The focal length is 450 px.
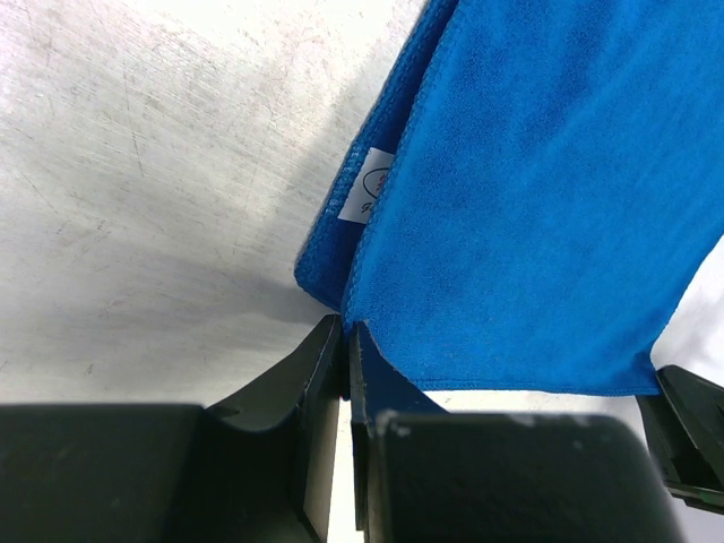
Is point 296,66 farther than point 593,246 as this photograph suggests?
No

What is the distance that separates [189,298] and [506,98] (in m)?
0.126

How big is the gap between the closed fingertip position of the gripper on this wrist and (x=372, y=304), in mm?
18

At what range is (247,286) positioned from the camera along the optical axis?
0.144 meters

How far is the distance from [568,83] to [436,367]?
0.127m

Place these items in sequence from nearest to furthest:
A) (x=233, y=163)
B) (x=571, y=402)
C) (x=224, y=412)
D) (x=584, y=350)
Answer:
(x=224, y=412) → (x=233, y=163) → (x=584, y=350) → (x=571, y=402)

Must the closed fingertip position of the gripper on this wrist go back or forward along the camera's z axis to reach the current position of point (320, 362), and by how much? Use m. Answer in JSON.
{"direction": "back", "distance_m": 0.045}

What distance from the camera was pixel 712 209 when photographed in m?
0.289

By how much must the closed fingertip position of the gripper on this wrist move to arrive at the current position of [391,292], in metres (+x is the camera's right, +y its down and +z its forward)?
(0.017, -0.011, 0.017)

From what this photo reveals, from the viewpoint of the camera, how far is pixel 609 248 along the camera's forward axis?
0.241 m

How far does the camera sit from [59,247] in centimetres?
11.1

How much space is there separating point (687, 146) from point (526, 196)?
123 millimetres

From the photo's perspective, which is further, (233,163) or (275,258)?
(275,258)

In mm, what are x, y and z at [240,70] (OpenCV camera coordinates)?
(-31, -53, 113)

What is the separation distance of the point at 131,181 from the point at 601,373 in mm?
307

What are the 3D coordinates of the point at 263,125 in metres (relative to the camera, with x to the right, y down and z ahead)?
(-0.027, -0.042, 0.123)

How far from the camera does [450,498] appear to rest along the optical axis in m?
0.029

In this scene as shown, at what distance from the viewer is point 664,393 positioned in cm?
30.5

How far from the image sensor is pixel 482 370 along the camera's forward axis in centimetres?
22.6

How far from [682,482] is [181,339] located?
1.150 feet

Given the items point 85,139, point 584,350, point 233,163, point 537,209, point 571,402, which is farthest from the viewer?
point 571,402

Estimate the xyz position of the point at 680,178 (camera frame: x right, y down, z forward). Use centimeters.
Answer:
(18.0, -5.5, 24.7)

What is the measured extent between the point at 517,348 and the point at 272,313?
0.468 ft

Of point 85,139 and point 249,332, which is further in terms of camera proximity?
point 249,332

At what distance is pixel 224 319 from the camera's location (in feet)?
0.478

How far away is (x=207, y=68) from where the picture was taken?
109 millimetres

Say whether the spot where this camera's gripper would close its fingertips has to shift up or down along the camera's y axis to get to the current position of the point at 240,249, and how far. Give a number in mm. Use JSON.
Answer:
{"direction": "up", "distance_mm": 25}
